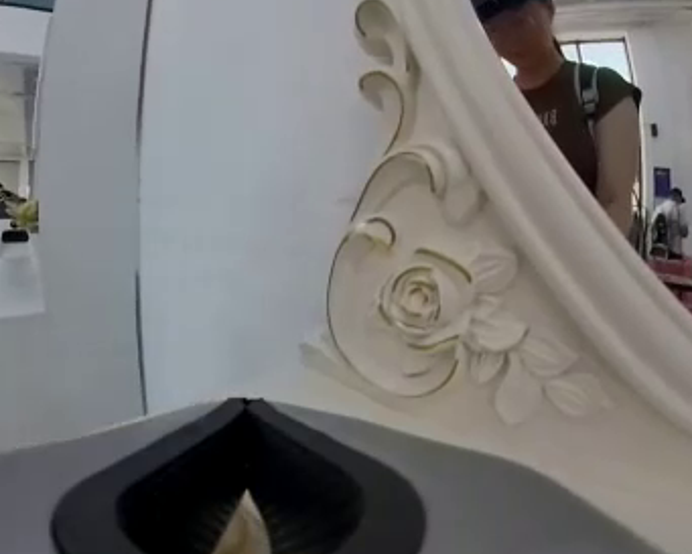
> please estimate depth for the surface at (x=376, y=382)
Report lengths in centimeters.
It's roughly 24.6 cm from the lens.
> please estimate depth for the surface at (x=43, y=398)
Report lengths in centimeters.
It's roughly 49.0 cm from the lens.
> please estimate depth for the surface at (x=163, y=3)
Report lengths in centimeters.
It's roughly 48.9 cm from the lens.
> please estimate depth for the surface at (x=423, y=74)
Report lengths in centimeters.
It's roughly 19.4 cm from the lens.
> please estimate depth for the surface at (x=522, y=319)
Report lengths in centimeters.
It's roughly 19.4 cm from the lens.
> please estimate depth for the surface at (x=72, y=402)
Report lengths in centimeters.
It's roughly 55.5 cm from the lens.
